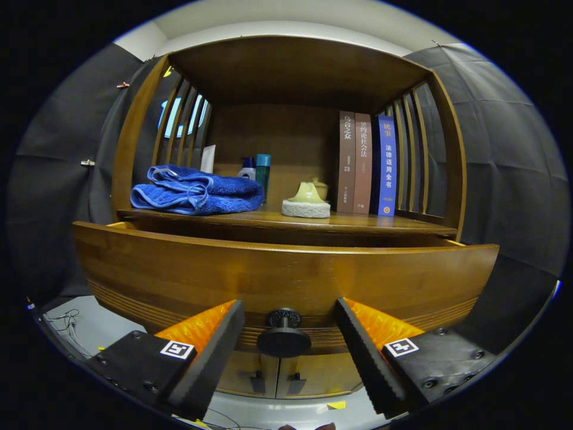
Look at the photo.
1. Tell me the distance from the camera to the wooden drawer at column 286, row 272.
135 millimetres
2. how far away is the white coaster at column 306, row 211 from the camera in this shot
276 millimetres
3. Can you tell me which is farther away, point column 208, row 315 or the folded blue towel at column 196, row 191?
the folded blue towel at column 196, row 191
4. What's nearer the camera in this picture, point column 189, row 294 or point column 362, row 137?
point column 189, row 294
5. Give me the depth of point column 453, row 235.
223 millimetres
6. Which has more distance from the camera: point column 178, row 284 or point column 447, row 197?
point column 447, row 197
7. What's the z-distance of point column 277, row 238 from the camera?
231 millimetres
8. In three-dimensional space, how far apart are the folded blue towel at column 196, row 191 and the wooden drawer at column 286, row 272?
178 millimetres
